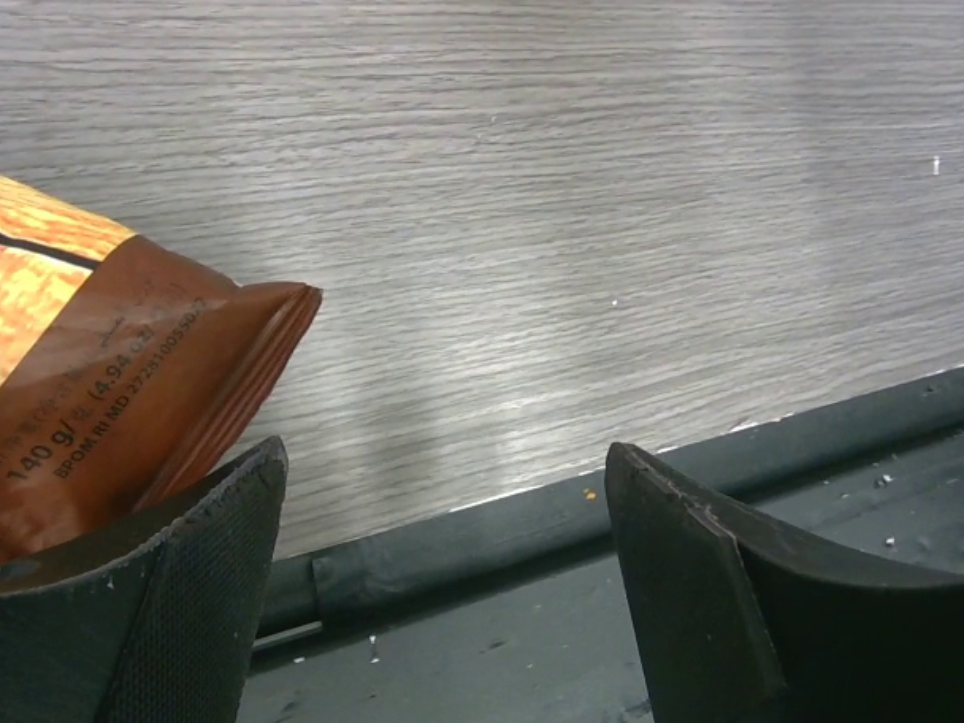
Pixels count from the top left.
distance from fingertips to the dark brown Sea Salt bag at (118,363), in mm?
74
